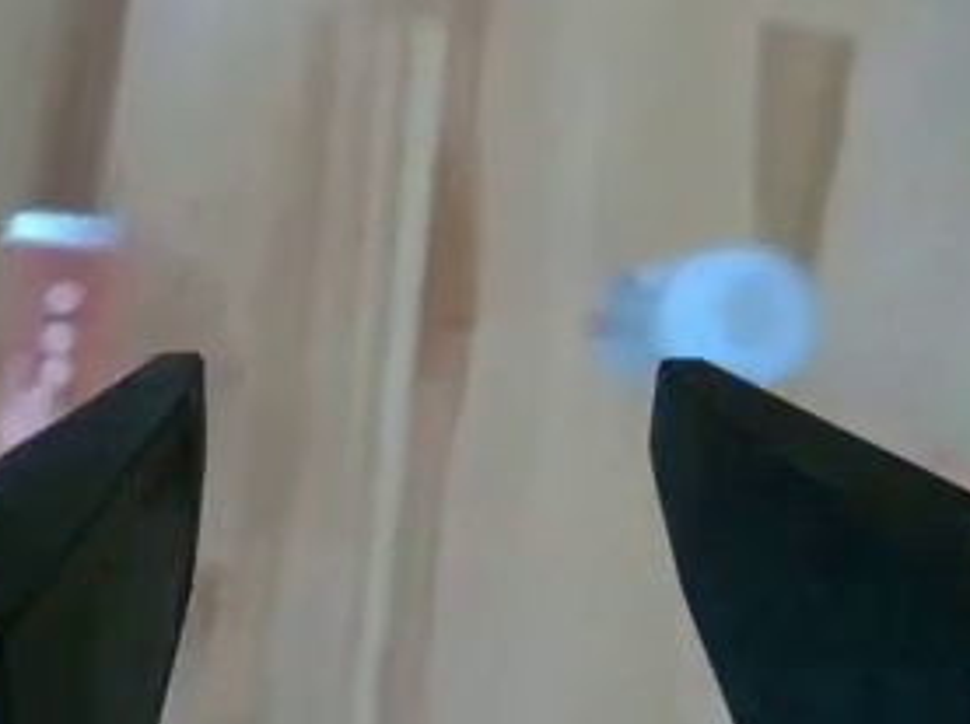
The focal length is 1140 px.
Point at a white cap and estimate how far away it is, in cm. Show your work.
Location: (740, 316)
Edge pixels: (665, 286), (819, 334)
Size in the image = √((819 − 665)² + (334 − 286)²) = 161 px
Real size ≈ 3.6 cm
Depth = focal length × real size ÷ size in the image = 1140 × 3.6 ÷ 161 = 25.5 cm
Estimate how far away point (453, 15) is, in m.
0.32
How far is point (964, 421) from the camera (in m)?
0.33
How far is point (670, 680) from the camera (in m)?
0.31
